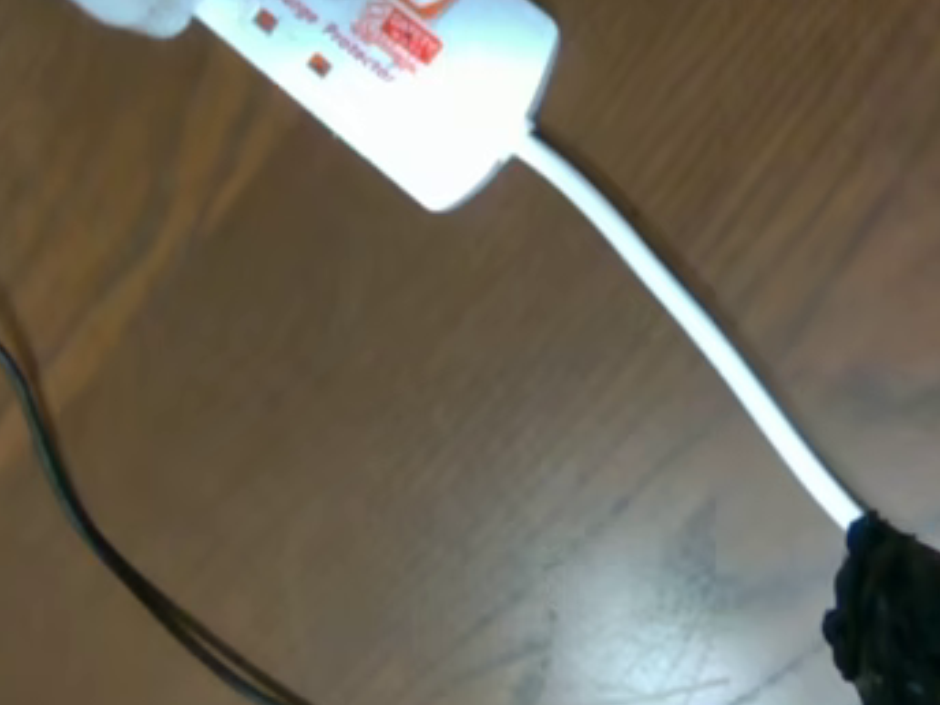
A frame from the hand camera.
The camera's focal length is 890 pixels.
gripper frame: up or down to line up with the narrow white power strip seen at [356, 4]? Up
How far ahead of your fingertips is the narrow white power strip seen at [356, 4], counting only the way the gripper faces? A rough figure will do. 8 in
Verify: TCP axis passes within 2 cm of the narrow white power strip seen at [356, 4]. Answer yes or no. No
